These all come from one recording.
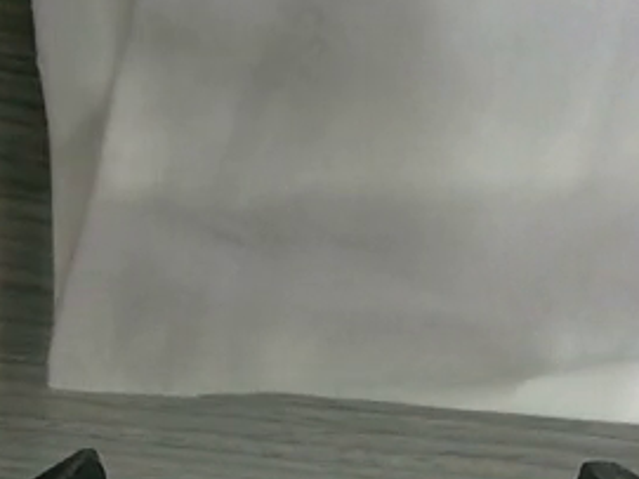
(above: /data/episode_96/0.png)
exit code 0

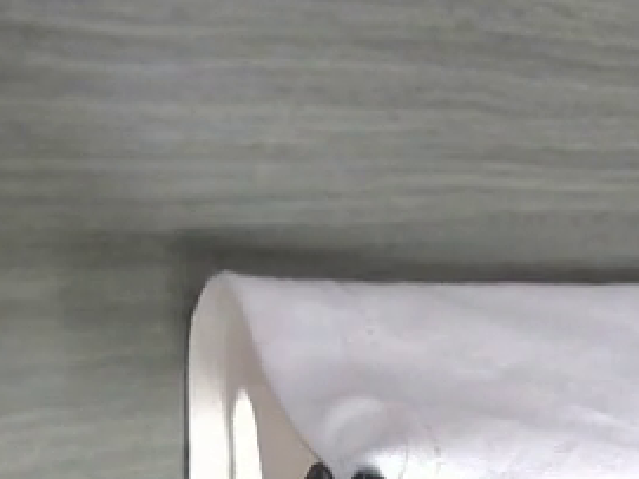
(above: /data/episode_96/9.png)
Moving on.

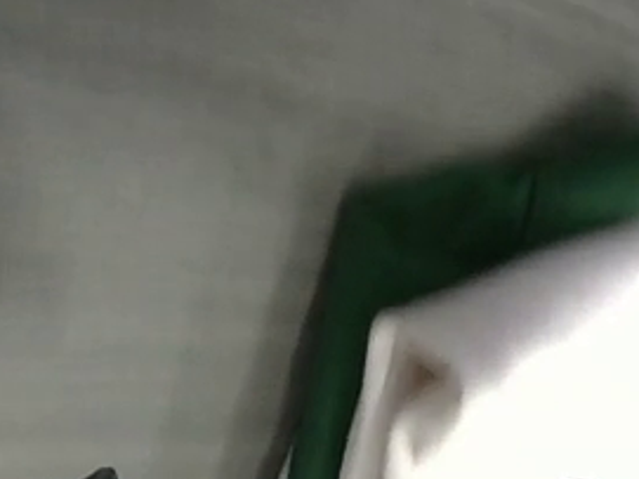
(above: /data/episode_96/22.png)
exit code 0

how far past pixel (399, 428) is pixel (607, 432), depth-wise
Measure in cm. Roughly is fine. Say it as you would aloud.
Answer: Four centimetres.
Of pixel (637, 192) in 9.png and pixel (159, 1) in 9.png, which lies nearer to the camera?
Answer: Pixel (159, 1) in 9.png.
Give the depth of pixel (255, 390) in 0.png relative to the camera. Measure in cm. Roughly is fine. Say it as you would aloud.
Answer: Eighteen centimetres.
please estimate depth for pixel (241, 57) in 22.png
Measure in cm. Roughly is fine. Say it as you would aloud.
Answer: Sixteen centimetres.
